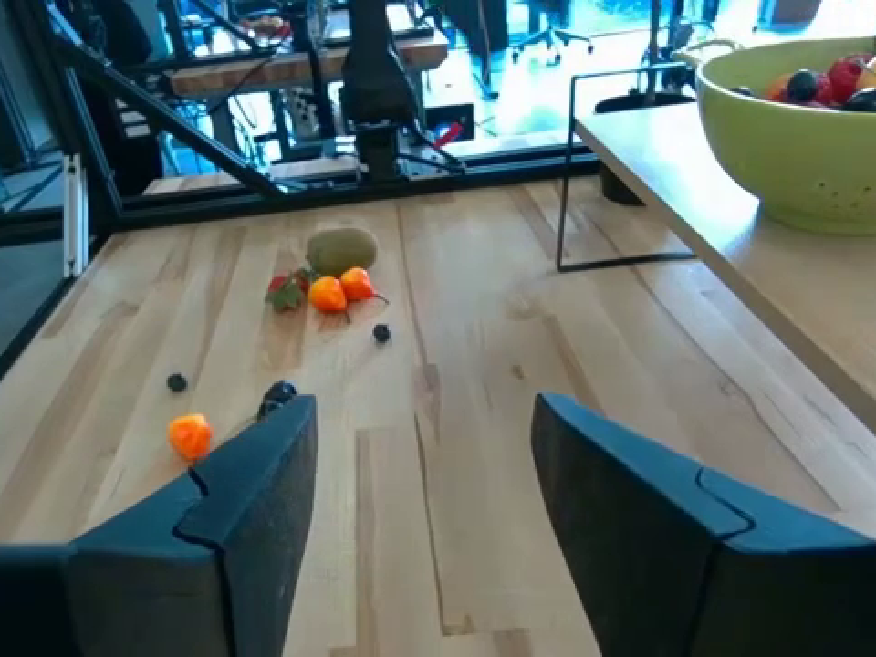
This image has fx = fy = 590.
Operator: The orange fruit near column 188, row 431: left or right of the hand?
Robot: Left, I think.
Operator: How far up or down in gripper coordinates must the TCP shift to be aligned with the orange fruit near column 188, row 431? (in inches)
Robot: Move 6.0 inches down.
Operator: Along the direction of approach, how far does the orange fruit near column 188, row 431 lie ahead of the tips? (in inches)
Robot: Close to 10.3 inches.
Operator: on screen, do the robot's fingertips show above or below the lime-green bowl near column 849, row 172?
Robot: In the picture, the robot's fingertips are below the lime-green bowl near column 849, row 172.
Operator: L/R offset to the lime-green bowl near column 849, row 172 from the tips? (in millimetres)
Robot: It comes to 185 millimetres right.
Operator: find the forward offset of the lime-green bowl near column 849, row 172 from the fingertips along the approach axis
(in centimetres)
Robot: 15.8 centimetres more.
